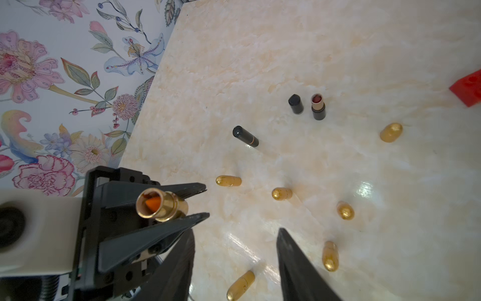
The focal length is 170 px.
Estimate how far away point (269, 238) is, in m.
0.297
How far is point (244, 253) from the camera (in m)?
0.312
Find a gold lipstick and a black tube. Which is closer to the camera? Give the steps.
Gold lipstick: at (161, 206), depth ≈ 11.3 cm
Black tube: at (244, 136), depth ≈ 28.8 cm
Depths: 11.3 < 28.8
Closer: gold lipstick
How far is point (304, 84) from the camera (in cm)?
32.7
